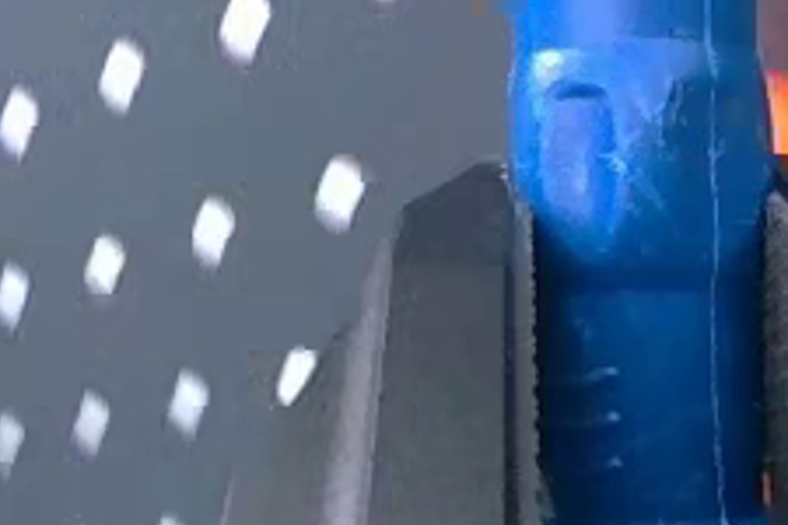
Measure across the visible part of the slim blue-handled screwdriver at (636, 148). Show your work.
True size ≈ 1.7 cm
Endpoints: (513, 148), (768, 148)
Size in pixels = 768 - 513 = 255 px
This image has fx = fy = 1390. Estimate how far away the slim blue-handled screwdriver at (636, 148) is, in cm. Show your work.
Depth = focal length · true size / size in pixels = 1390 · 1.7 / 255 = 9.3 cm
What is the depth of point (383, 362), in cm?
7.2
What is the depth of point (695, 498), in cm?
8.8
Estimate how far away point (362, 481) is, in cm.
6.5
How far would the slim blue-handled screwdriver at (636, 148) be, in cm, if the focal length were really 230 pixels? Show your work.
Depth = focal length · true size / size in pixels = 230 · 1.7 / 255 = 1.5 cm
